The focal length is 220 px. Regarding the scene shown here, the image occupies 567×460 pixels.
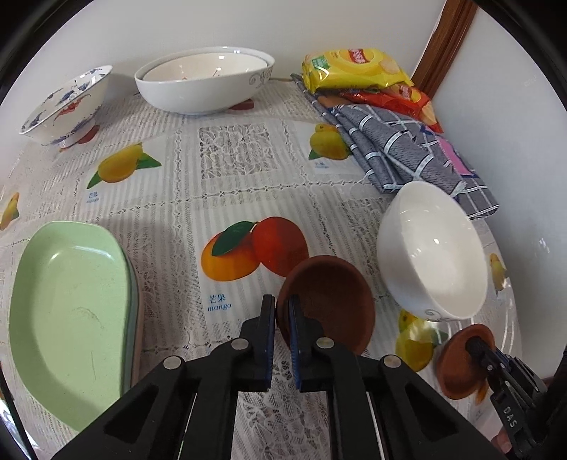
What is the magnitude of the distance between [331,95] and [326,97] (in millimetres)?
22

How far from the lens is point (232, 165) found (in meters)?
0.20

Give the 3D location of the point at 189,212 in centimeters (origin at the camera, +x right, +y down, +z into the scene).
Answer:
(-7.6, -2.9, 17.3)

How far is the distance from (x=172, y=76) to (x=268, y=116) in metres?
0.19

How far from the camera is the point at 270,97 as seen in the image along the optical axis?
286 mm

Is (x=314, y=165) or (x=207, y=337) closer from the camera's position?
(x=207, y=337)

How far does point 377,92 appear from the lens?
0.29 metres

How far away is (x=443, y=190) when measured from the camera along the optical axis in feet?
0.53

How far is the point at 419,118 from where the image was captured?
28.5cm

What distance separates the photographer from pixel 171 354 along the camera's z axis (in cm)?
12.3

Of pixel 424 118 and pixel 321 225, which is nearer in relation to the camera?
pixel 321 225

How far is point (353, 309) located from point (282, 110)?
0.910 feet

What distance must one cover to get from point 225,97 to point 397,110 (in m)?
0.30

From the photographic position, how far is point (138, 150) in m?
0.19

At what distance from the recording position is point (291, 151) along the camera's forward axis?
0.748ft

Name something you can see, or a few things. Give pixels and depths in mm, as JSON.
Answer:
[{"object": "brown saucer", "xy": [330, 301], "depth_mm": 148}, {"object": "folded checked cloth", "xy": [408, 156], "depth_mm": 181}, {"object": "table", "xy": [169, 165], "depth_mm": 191}, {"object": "counter", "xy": [248, 169], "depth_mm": 205}]

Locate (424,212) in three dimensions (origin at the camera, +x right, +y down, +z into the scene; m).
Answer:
(0.136, -0.032, 0.172)

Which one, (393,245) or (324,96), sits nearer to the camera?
(393,245)
